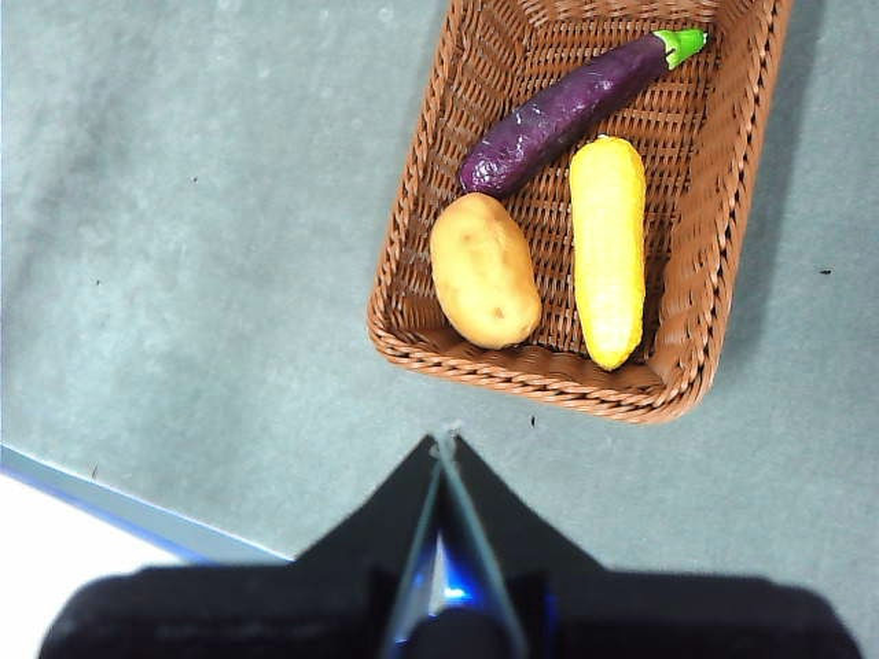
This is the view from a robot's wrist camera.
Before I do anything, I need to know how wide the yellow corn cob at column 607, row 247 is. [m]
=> Roughly 0.038 m.
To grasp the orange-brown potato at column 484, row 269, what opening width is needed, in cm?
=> Roughly 5.8 cm.
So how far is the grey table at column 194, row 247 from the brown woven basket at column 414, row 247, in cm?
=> Roughly 21.5 cm.
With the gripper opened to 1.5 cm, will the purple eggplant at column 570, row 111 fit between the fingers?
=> No.
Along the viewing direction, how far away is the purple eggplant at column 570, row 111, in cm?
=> Roughly 36.2 cm.
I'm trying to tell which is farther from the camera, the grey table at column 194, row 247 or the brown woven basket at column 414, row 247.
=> The grey table.
